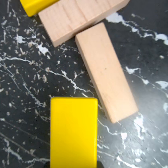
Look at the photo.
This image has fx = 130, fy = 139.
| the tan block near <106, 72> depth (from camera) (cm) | 11.0 |
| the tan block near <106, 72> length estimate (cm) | 7.5 |
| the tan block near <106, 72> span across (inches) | 1.1 |
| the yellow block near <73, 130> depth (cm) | 7.7 |
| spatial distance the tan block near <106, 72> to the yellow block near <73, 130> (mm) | 56 |
